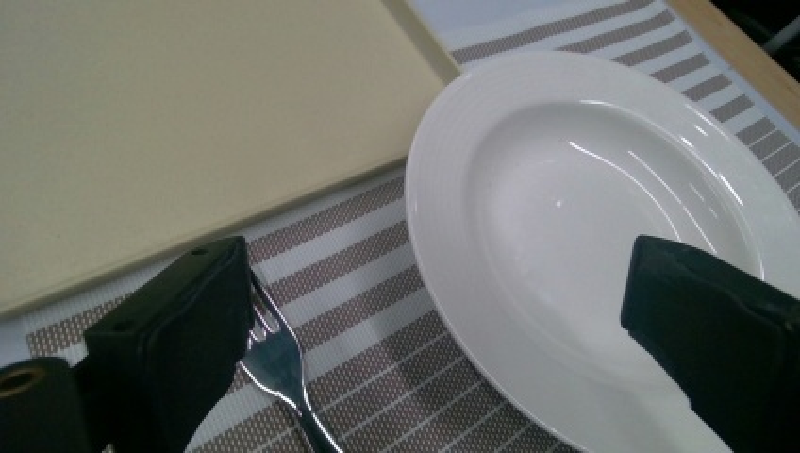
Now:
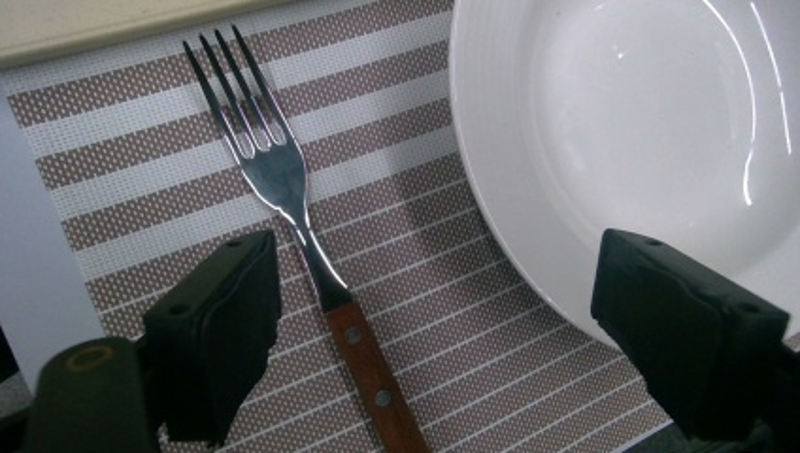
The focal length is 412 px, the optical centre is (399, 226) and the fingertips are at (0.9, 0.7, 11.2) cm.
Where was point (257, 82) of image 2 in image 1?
[250, 281]
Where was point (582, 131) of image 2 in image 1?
[538, 270]
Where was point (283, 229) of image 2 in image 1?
[284, 413]
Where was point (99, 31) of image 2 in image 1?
[115, 265]
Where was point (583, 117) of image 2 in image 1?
[537, 258]
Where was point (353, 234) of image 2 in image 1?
[353, 406]
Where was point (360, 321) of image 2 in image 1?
out of view
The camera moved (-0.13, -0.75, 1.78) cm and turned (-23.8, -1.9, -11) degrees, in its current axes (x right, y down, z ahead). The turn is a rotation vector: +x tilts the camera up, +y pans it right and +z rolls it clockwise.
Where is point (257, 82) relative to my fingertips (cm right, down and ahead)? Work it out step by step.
Same point in image 1: (250, 281)
Lens distortion: small
With the camera's turn undone = (250, 281) rotated by (23.8, 1.9, 11) degrees = (268, 78)
Parallax in x = 268 - 257 = 11 px
Pixels from centre = 268 - 399 = -131 px
Depth = (focal length * move right - pixels from centre * move ahead) / parallax = (412 * (-0.13) - (-131) * 1.78) / 11 = (-53.56 - (-233.18)) / 11 = 179.62 / 11 = 16.3 cm
Right of the camera = (x - centre x) * depth / focal length = (257 - 399) * 16.3 / 412 = -5.6 cm
Down from the camera = (y - centre y) * depth / focal length = (82 - 226) * 16.3 / 412 = -5.7 cm
Offset = (right, down, depth) - fingertips = (-5.6, -5.7, 16.3) - (0.9, 0.7, 11.2) = (-6.5, -6.4, 5.1) cm
Would closing now pinch that exact spot? no
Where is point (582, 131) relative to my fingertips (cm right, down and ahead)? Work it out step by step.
Same point in image 1: (538, 270)
Lens distortion: small
With the camera's turn undone = (538, 270) rotated by (23.8, 1.9, 11) degrees = (563, 124)
Parallax in x = 563 - 582 = -19 px
Pixels from centre = 563 - 399 = 164 px
Depth = (focal length * move right - pixels from centre * move ahead) / parallax = (412 * (-0.13) - 164 * 1.78) / (-19) = (-53.56 - 291.92) / (-19) = -345.48 / (-19) = 18.2 cm
Right of the camera = (x - centre x) * depth / focal length = (582 - 399) * 18.2 / 412 = 8.1 cm
Down from the camera = (y - centre y) * depth / focal length = (131 - 226) * 18.2 / 412 = -4.2 cm
Offset = (right, down, depth) - fingertips = (8.1, -4.2, 18.2) - (0.9, 0.7, 11.2) = (7.2, -4.9, 7.0) cm
Would closing now pinch that exact spot? no
